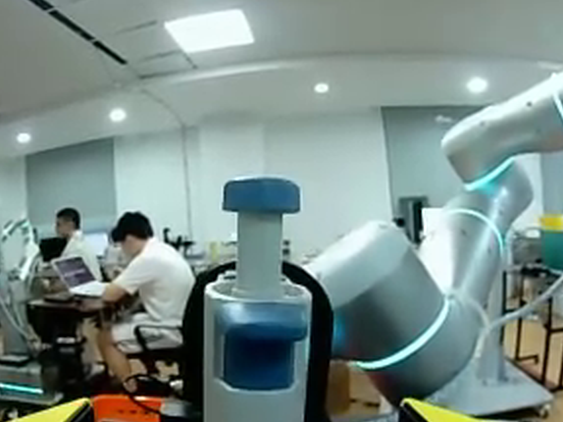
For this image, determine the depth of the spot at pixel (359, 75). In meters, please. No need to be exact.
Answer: 4.11 meters
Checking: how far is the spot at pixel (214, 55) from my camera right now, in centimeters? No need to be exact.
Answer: 358 centimeters
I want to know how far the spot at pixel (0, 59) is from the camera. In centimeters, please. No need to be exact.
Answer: 265 centimeters
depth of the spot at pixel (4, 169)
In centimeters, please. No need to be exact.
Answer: 536 centimeters
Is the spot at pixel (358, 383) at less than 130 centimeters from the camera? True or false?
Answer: false
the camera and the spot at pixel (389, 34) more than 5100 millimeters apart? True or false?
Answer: false
